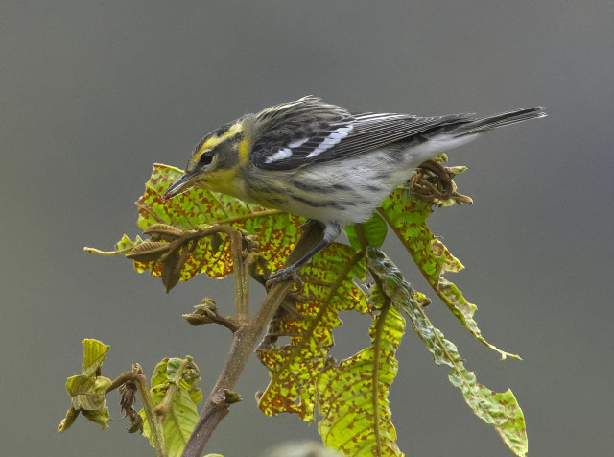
Along the camera's viewing axis, the warbler @ [325, 159] is 415 millimetres out.
The longest side of the warbler @ [325, 159] is approximately 130 millimetres.
The physical width of the warbler @ [325, 159] comes out to 47 millimetres.
The red-orange speckled leaf @ [311, 329] lies at a distance from the speckled leaf @ [202, 218] of about 44 millimetres.
The distance between the lens and the speckled leaf @ [202, 218] is 316 millimetres.
